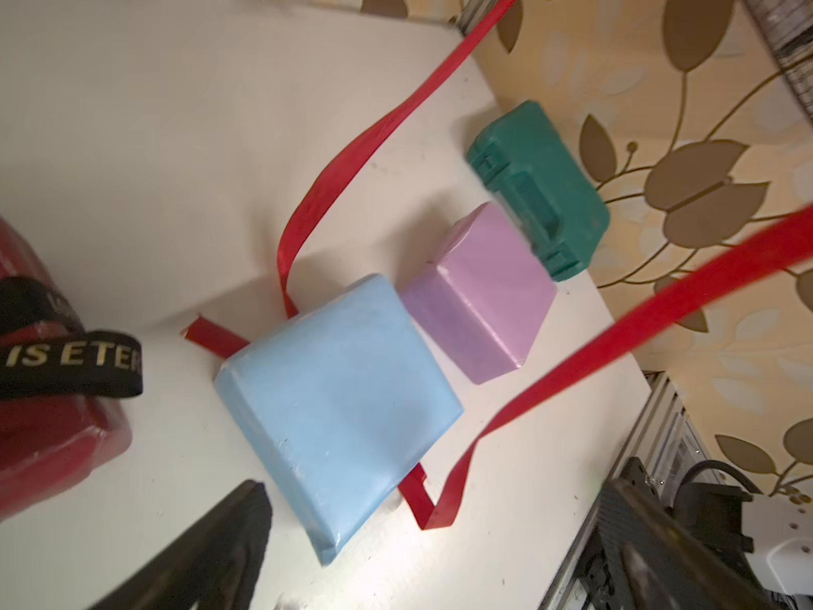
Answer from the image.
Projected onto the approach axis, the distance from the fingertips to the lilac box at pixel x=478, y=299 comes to 9.2 inches.
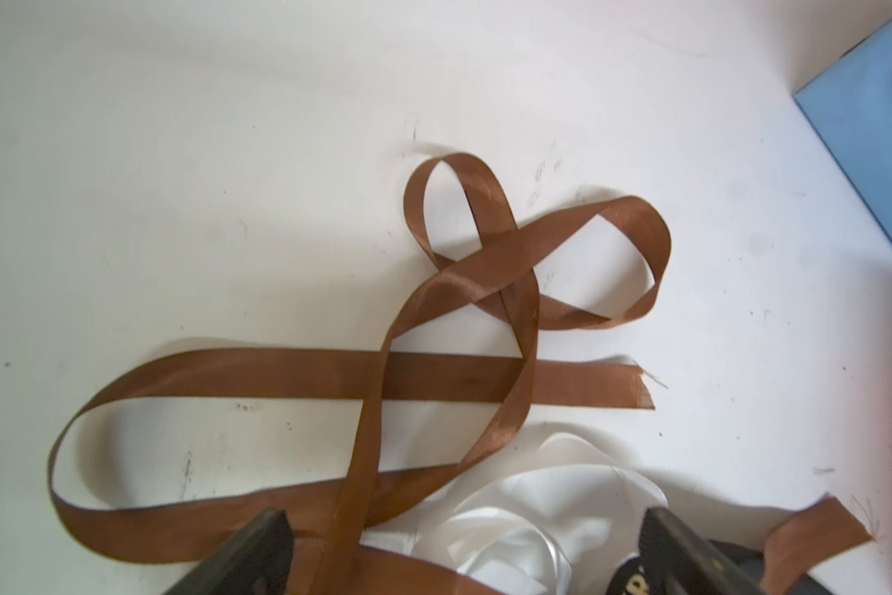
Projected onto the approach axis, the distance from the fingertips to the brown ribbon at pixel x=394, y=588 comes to 0.9 inches.
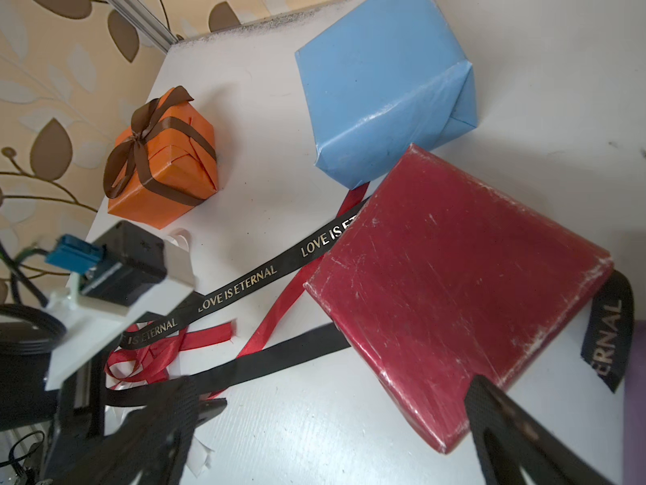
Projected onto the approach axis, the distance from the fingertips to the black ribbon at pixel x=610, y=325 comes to 2.7 inches.
